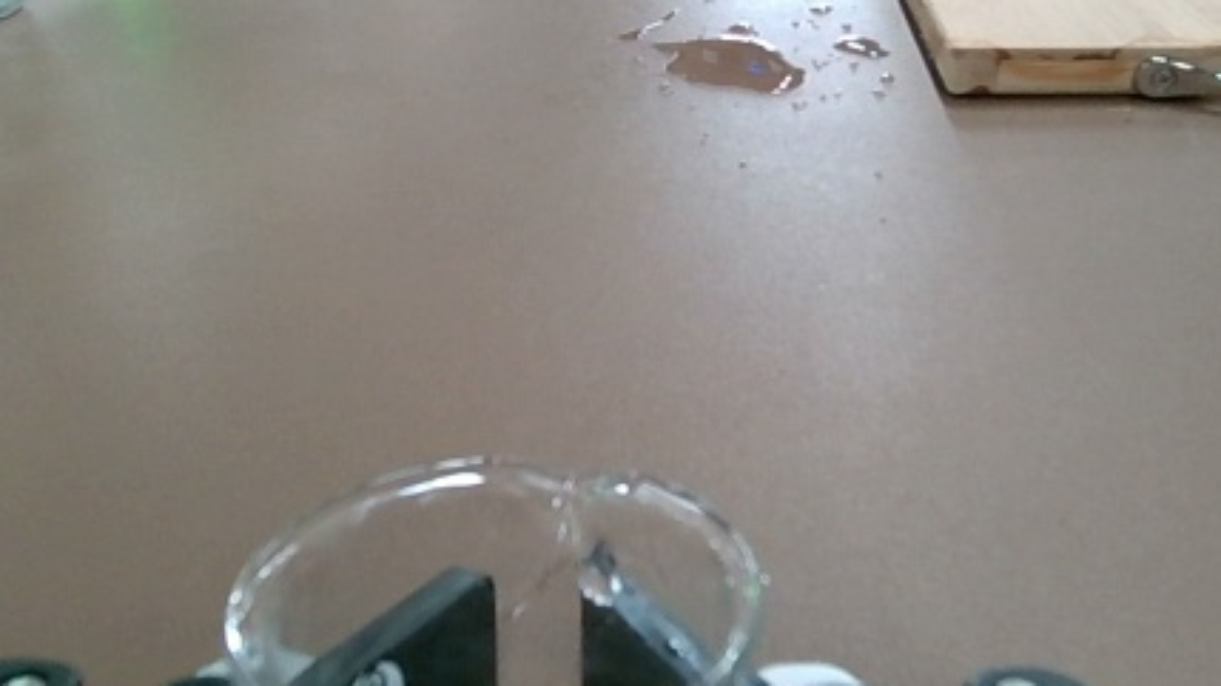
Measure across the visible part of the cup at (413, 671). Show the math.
Physical span ~ 5.4 cm
Edge pixels: (234, 671), (741, 671)
Apparent span = 741 - 234 = 507 px
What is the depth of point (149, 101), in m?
0.42
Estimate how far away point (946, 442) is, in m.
0.21
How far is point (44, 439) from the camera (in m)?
0.23
